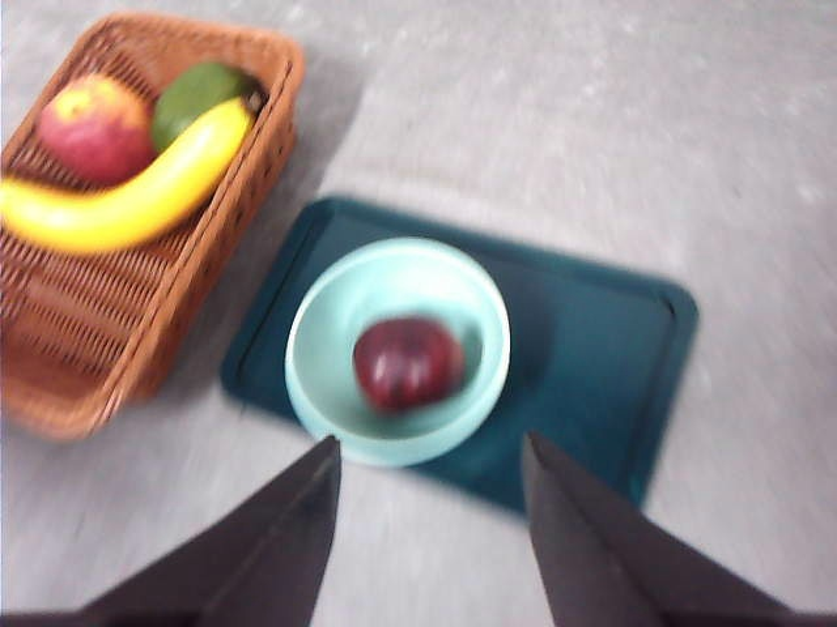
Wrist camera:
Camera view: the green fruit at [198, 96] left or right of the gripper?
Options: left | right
left
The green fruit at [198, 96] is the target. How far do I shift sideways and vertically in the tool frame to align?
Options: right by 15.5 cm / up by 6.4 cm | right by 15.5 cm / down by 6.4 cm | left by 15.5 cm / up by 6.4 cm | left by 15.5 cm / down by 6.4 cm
left by 15.5 cm / up by 6.4 cm
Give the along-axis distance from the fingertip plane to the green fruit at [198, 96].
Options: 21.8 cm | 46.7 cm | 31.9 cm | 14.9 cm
31.9 cm
